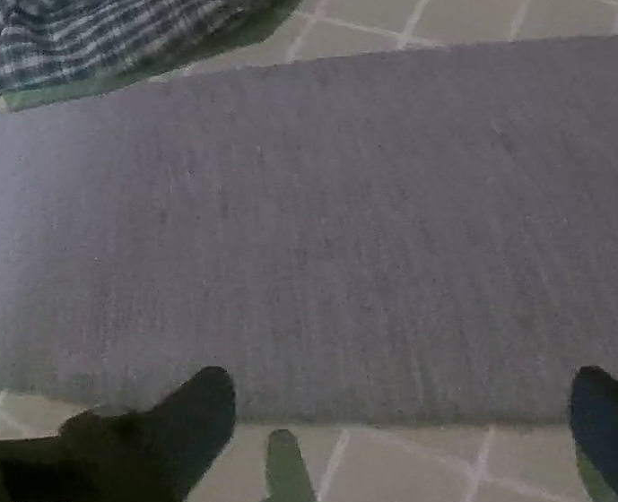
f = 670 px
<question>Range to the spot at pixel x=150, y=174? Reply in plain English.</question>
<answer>The spot at pixel x=150, y=174 is at a depth of 232 millimetres.</answer>
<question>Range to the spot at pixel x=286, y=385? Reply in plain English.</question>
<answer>The spot at pixel x=286, y=385 is at a depth of 191 millimetres.</answer>
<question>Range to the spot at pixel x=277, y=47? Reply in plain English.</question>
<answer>The spot at pixel x=277, y=47 is at a depth of 247 millimetres.</answer>
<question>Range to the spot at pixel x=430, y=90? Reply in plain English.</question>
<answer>The spot at pixel x=430, y=90 is at a depth of 225 millimetres.</answer>
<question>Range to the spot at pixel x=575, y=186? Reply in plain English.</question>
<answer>The spot at pixel x=575, y=186 is at a depth of 199 millimetres.</answer>
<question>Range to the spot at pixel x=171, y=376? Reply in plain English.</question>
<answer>The spot at pixel x=171, y=376 is at a depth of 198 millimetres.</answer>
